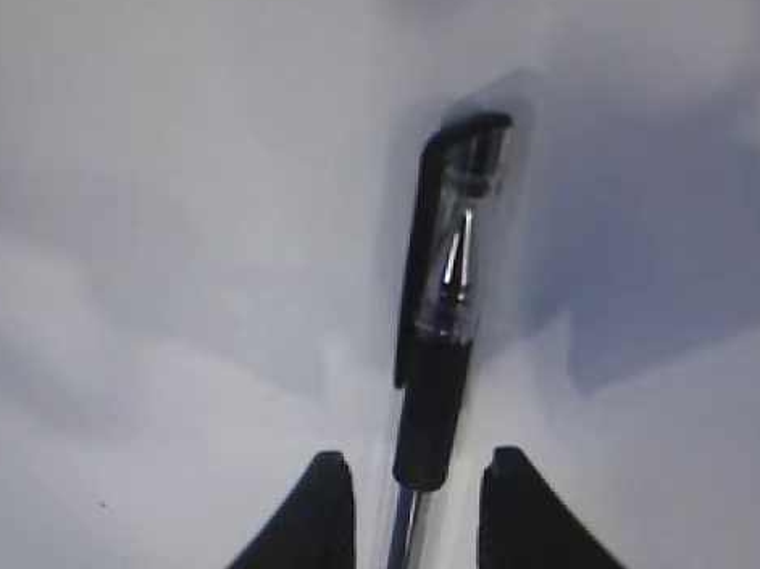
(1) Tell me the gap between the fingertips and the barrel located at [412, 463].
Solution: 0.9 inches.
